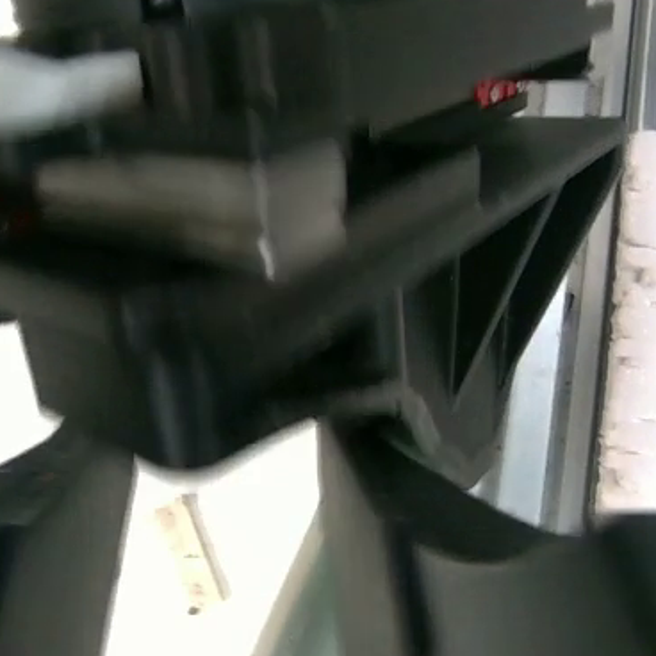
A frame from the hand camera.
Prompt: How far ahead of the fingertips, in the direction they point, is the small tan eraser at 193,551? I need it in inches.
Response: 1.7 in

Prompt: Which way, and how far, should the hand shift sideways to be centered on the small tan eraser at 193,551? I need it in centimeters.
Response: Left by 2.3 cm

